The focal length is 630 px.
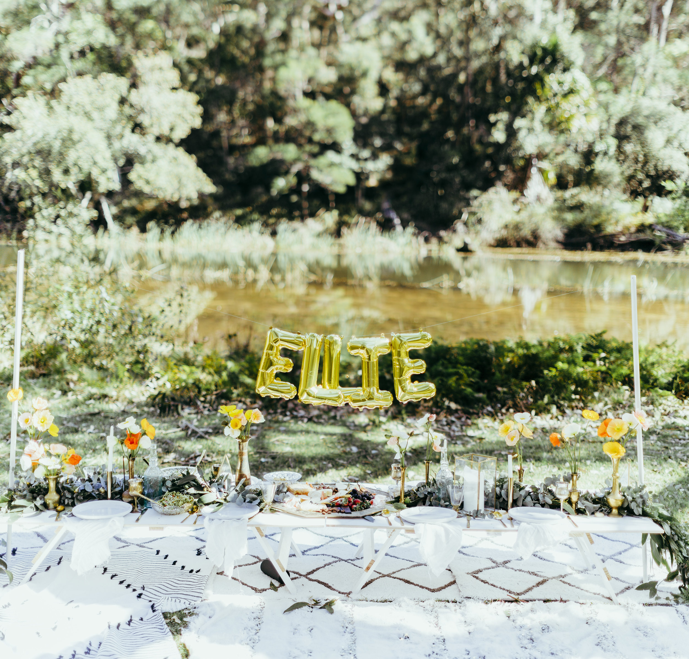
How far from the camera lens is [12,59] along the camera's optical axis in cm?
801

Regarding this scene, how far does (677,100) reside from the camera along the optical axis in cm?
727

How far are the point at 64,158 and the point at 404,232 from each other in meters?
4.57

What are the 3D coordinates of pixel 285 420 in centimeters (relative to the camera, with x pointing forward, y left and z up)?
(620, 59, -89)

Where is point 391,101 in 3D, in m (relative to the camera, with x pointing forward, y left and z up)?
(9.11, -0.69, 3.30)

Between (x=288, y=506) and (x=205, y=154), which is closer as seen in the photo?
(x=288, y=506)

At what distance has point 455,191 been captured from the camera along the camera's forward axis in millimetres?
8672

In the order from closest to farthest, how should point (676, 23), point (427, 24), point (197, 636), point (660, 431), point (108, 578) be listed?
point (197, 636) < point (108, 578) < point (660, 431) < point (676, 23) < point (427, 24)

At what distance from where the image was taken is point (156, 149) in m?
8.76

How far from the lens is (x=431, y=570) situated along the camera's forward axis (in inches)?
119

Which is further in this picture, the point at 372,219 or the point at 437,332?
the point at 372,219

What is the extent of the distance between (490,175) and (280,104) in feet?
10.8

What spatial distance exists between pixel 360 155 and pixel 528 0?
2.96m

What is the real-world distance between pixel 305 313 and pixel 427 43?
4204 millimetres

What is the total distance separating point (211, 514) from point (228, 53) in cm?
811

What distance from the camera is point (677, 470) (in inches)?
197

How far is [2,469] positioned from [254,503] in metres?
2.86

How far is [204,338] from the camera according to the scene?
739 cm

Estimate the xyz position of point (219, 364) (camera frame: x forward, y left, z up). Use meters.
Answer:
(6.64, 1.32, -0.37)

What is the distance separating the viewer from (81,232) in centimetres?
812

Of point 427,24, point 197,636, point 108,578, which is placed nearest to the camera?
point 197,636

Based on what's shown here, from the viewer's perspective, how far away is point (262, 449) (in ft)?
18.2
